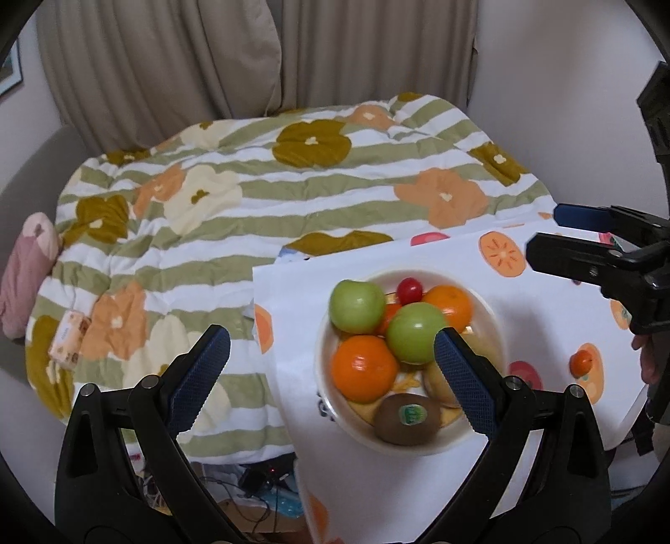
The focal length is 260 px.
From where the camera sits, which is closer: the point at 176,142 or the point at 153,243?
the point at 153,243

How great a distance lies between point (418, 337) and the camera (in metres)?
0.186

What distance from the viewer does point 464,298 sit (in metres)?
0.234

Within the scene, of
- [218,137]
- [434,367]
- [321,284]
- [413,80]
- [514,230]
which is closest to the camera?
[434,367]

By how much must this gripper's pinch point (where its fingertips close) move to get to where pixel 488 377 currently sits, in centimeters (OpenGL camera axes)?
(5.3, -0.7, 6.1)

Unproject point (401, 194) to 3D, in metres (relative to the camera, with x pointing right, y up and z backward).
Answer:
(0.183, 0.164, -0.659)

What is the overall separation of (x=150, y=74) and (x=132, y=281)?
2.966ft

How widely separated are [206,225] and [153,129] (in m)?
0.824

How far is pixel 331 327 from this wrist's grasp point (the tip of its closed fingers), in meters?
0.117

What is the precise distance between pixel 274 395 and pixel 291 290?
0.414 ft

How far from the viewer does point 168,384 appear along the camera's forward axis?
65mm

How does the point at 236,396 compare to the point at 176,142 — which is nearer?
the point at 236,396

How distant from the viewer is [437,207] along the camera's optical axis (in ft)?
2.066

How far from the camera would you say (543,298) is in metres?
0.276

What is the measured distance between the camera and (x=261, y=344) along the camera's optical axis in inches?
10.05

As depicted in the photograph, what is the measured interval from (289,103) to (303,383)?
3.672 ft

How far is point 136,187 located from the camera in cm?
71.8

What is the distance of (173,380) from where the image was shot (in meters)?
0.067

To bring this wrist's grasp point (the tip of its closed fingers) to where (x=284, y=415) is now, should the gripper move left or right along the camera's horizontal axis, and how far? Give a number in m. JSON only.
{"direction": "left", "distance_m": 0.047}

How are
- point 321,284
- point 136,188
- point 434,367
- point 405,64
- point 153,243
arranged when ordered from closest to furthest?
point 434,367
point 321,284
point 153,243
point 136,188
point 405,64

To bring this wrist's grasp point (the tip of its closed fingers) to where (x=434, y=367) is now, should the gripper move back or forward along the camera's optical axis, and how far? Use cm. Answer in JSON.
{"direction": "forward", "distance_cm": 6.6}

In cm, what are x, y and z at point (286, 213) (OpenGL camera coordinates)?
(-12.0, 11.0, -65.2)

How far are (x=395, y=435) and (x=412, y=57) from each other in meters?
1.414

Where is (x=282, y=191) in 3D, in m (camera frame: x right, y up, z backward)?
(-0.139, 0.178, -0.682)

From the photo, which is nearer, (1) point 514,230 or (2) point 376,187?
(1) point 514,230

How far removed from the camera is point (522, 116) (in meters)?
0.812

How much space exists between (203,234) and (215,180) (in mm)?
202
